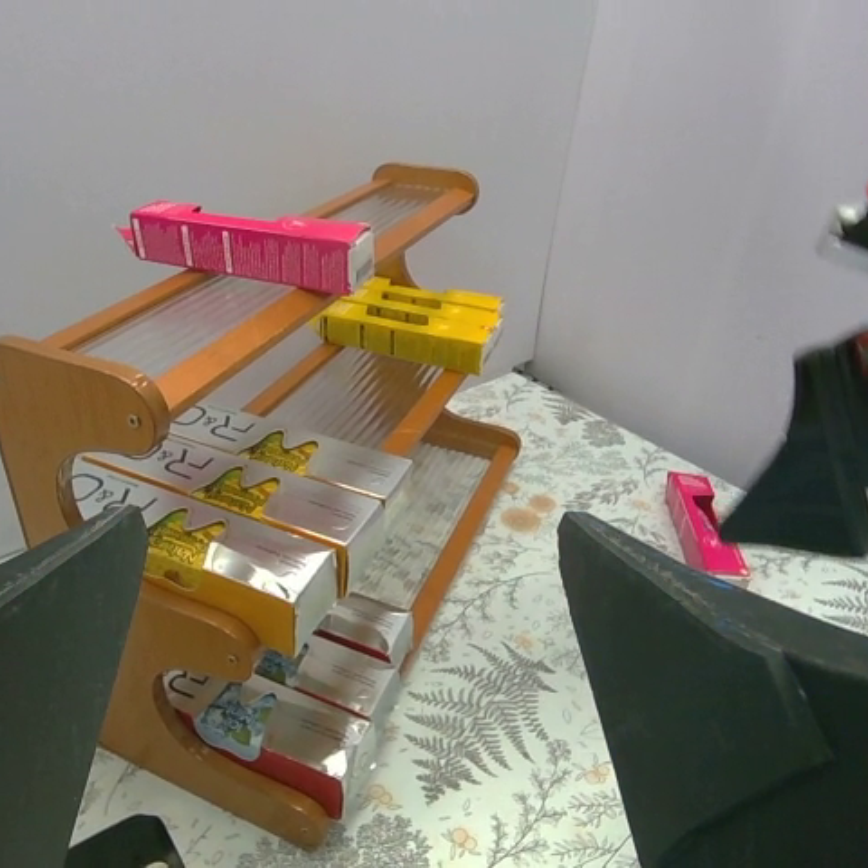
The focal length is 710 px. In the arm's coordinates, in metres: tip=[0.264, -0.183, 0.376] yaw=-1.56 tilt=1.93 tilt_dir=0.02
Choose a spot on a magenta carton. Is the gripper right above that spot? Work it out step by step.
Magenta carton: at (317, 254)
Spot straight below the gripper: below the image
Error right in the image ≈ -0.022 m
Error up in the image ≈ 0.299 m
Image right, in the arm's axes = (cos(yaw), sin(yaw)) = (cos(-1.56), sin(-1.56)) = (0.011, -1.000)
Image up, in the arm's axes = (-sin(yaw), cos(yaw)) = (1.000, 0.011)
Move = error right × image right + error up × image up = -0.022 × (0.011, -1.000) + 0.299 × (1.000, 0.011) = (0.299, 0.025) m
Goal = tip + move = (0.264, -0.183) + (0.299, 0.025) = (0.563, -0.158) m
Length of the move = √(0.299² + 0.025²) = 0.300 m
Lined up (within 0.02 m)? 0.300 ≥ 0.02, so no
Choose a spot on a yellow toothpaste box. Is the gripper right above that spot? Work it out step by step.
Yellow toothpaste box: at (272, 577)
Spot straight below the gripper: below the image
Error right in the image ≈ -0.035 m
Error up in the image ≈ 0.155 m
Image right, in the arm's axes = (cos(yaw), sin(yaw)) = (cos(-1.56), sin(-1.56)) = (0.011, -1.000)
Image up, in the arm's axes = (-sin(yaw), cos(yaw)) = (1.000, 0.011)
Move = error right × image right + error up × image up = -0.035 × (0.011, -1.000) + 0.155 × (1.000, 0.011) = (0.155, 0.037) m
Goal = tip + move = (0.264, -0.183) + (0.155, 0.037) = (0.419, -0.146) m
Length of the move = √(0.155² + 0.037²) = 0.159 m
Lined up (within 0.02 m)? 0.159 ≥ 0.02, so no
